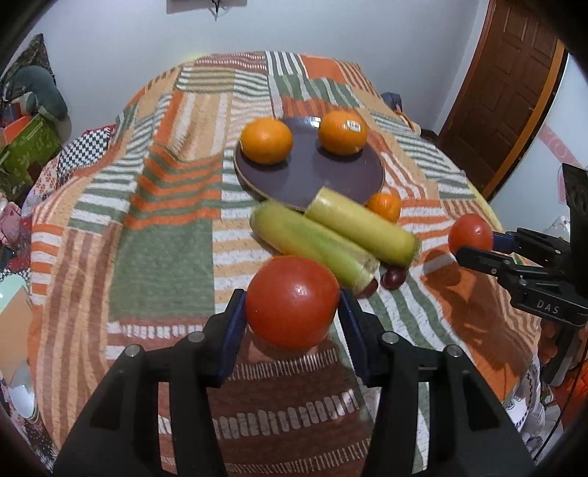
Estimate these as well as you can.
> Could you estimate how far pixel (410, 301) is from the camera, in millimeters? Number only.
183
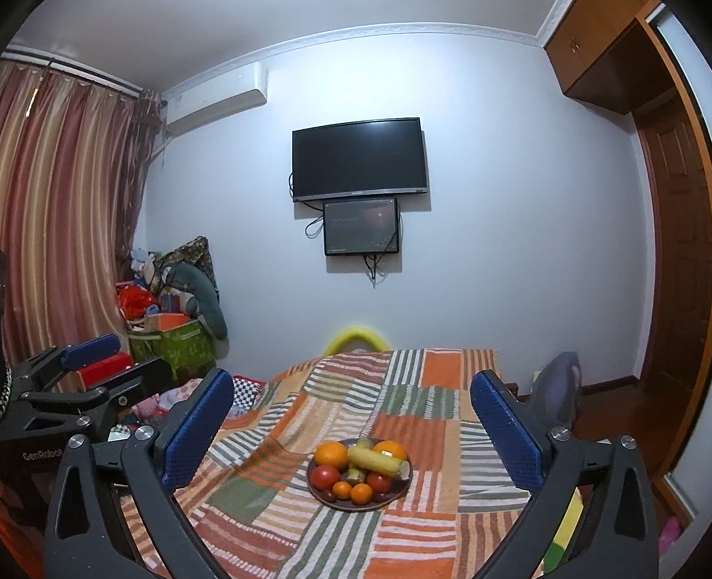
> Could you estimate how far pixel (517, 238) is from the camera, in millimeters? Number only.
1372
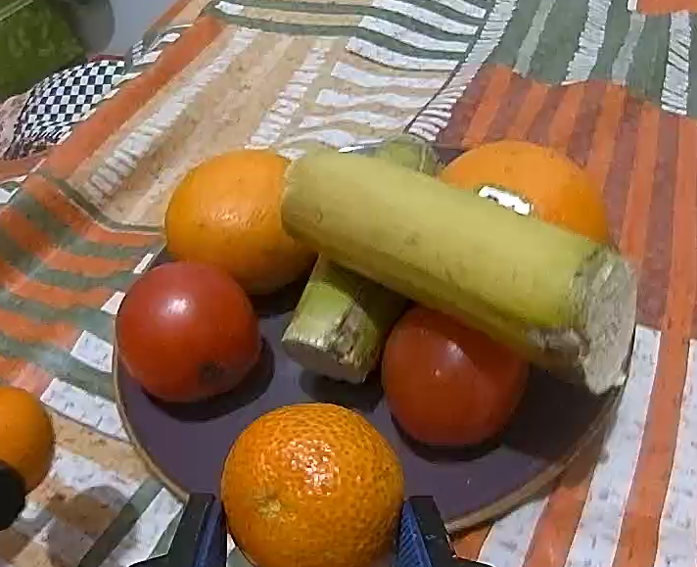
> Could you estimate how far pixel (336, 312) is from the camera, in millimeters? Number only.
189
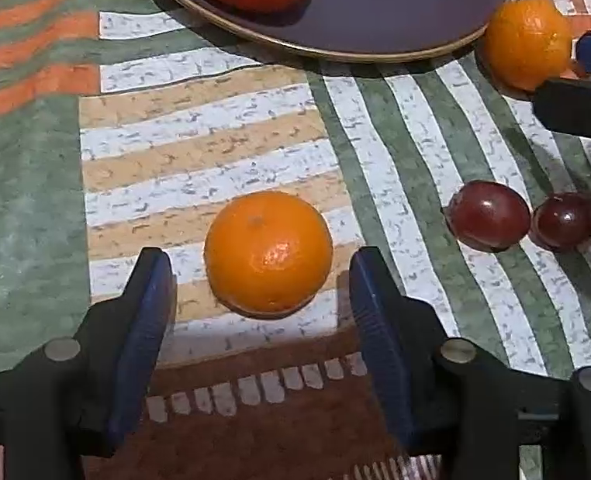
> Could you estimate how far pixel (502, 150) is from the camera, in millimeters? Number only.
163
